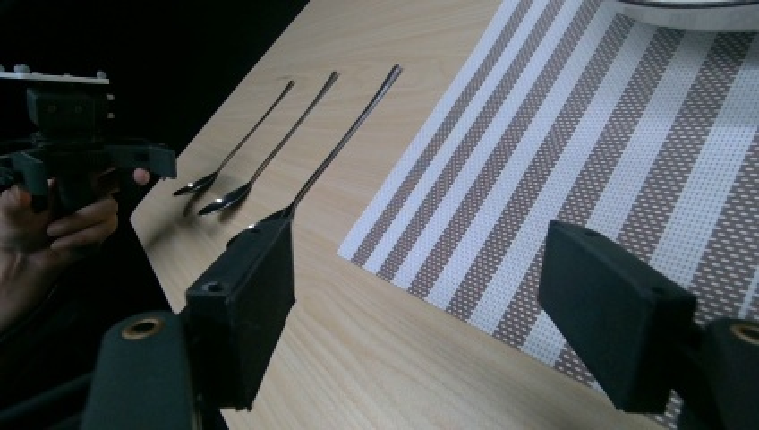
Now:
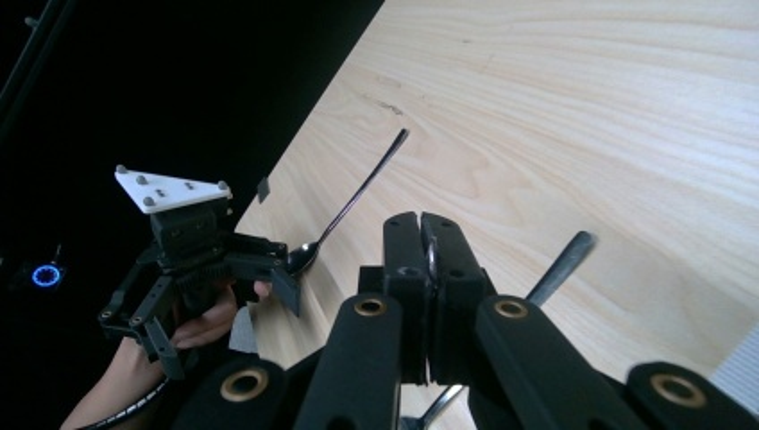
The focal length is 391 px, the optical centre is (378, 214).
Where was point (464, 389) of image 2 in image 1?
[322, 173]
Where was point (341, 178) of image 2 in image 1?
[239, 128]
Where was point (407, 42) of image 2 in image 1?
[297, 44]
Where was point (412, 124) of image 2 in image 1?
[297, 78]
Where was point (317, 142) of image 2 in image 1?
[220, 121]
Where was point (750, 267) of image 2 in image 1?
[468, 43]
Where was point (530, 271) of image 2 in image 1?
[367, 100]
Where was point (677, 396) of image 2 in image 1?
on the gripper
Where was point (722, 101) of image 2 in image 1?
out of view
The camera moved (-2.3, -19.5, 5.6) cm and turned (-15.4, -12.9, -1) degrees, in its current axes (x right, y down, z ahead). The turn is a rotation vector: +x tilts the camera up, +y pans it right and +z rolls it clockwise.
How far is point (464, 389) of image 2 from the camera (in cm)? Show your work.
Same point in image 1: (322, 173)
Lens distortion: small
With the camera's turn undone = (322, 173) rotated by (15.4, 12.9, 1) degrees = (412, 61)
Parallax in y = 61 - 389 = -328 px
Pixels from centre = 61 - 214 = -153 px
Depth = (focal length * move down - pixels from centre * move ahead) / parallax = (391 * (-19.5) - (-153) * 5.6) / (-328) = (-7624.5 - (-856.8)) / (-328) = -6767.7 / (-328) = 20.6 cm
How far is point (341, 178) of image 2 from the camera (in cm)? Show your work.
Same point in image 1: (239, 128)
Lens distortion: small
With the camera's turn undone = (239, 128) rotated by (15.4, 12.9, 1) degrees = (326, 14)
Parallax in y = 14 - 178 = -164 px
Pixels from centre = 14 - 214 = -200 px
Depth = (focal length * move down - pixels from centre * move ahead) / parallax = (391 * (-19.5) - (-200) * 5.6) / (-164) = (-7624.5 - (-1120)) / (-164) = -6504.5 / (-164) = 39.7 cm
